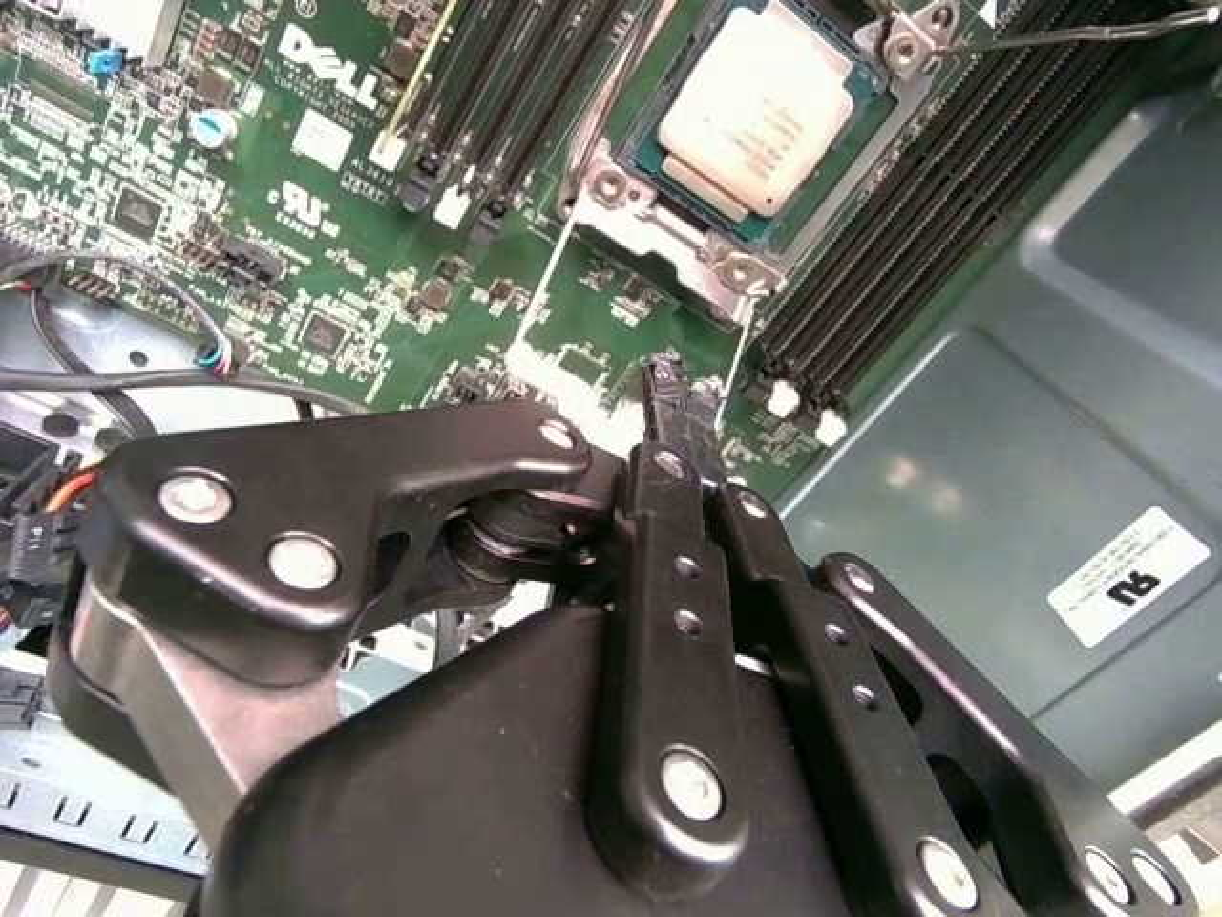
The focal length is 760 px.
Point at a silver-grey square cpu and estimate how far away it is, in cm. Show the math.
Position in the image: (764, 106)
Endpoints: (693, 66), (821, 159)
Size in the image = sqrt((821 - 693)^2 + (159 - 66)^2) = 158 px
Actual size ≈ 4.3 cm
Distance from the camera = focal length * actual size / size in the image = 760 * 4.3 / 158 = 20.7 cm
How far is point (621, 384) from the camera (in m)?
0.25
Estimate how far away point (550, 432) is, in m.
0.12
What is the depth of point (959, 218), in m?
0.22
